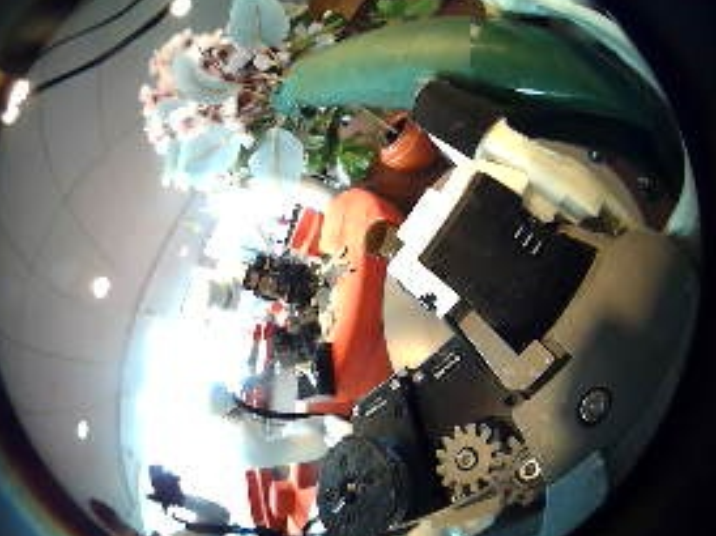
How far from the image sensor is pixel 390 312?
0.79 m

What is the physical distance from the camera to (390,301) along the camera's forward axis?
805mm

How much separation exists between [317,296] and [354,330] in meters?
0.93

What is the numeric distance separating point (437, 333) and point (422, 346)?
0.236 feet

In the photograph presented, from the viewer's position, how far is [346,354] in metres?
1.19

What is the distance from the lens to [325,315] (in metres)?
0.34

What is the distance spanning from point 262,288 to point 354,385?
124.3cm

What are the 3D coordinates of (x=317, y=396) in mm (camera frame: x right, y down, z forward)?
(-233, 795, 1087)

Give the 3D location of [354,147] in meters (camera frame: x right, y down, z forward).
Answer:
(-0.011, -0.628, 0.926)

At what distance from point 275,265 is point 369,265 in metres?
0.99

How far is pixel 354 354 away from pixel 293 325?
1.01 meters

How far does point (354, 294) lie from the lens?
1284 mm

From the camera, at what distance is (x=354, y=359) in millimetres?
1219

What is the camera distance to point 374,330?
4.170 feet

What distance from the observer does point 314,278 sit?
0.35 metres

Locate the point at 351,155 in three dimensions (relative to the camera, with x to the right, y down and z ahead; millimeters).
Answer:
(-26, -579, 925)

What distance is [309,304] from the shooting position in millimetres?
334
